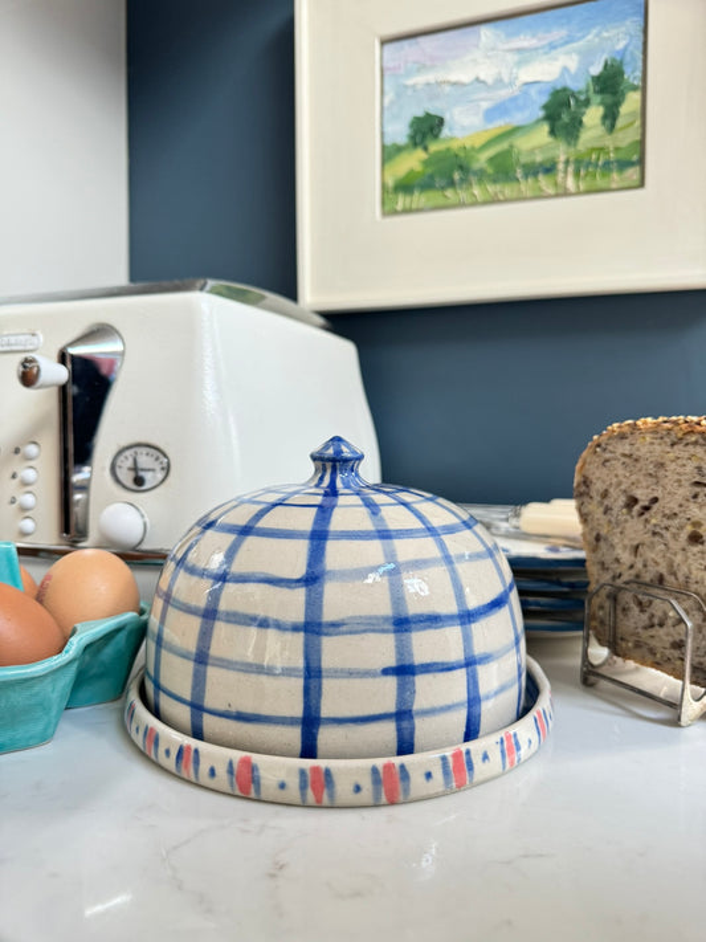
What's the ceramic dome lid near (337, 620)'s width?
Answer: 133 millimetres
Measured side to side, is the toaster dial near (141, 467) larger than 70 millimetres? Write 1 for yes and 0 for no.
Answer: 0
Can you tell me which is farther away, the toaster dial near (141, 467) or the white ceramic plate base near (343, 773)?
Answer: the toaster dial
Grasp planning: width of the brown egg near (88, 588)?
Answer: 42 millimetres
